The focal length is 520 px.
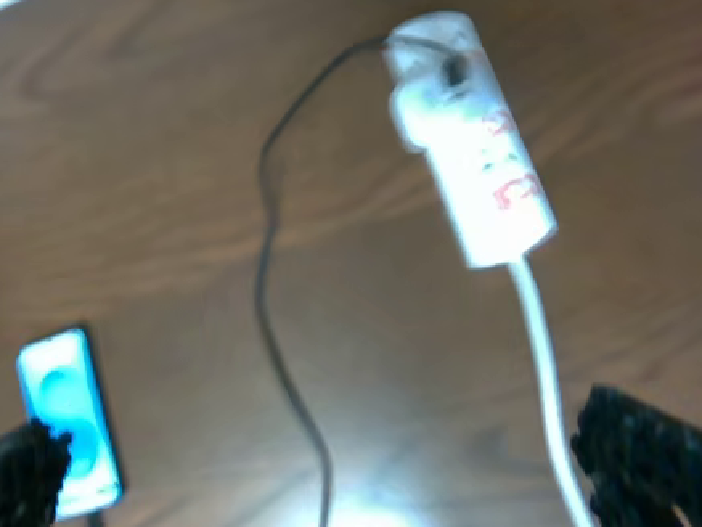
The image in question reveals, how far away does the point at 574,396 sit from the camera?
0.413 m

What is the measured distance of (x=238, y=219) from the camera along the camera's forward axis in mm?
459

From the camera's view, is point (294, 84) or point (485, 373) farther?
point (294, 84)

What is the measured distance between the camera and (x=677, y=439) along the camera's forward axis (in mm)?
76

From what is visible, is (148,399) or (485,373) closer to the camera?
(485,373)

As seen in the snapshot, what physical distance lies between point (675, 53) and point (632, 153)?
8.7 centimetres

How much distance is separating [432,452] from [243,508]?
0.165 meters

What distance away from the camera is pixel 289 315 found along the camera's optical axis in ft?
1.459

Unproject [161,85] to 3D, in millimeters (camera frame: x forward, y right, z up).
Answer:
(483, -182, 171)

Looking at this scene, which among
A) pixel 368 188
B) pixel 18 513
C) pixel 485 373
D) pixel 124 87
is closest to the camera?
pixel 18 513

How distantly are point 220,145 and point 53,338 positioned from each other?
0.785 ft

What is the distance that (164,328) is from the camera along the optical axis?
457 millimetres

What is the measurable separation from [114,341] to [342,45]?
340 millimetres

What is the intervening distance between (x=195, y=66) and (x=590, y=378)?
43.2 centimetres

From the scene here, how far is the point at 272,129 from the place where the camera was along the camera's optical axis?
46.5 centimetres

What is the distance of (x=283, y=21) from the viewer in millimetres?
475

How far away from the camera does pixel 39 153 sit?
49.1 centimetres

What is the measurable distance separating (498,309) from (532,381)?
0.060 metres

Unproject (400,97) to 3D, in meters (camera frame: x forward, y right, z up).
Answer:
(0.394, 0.036, 0.125)

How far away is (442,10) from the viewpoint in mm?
458

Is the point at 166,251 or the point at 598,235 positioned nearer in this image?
the point at 598,235

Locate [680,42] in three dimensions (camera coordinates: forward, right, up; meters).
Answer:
(0.433, 0.258, 0.174)

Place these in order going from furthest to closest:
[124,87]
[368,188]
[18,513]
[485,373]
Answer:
1. [124,87]
2. [368,188]
3. [485,373]
4. [18,513]
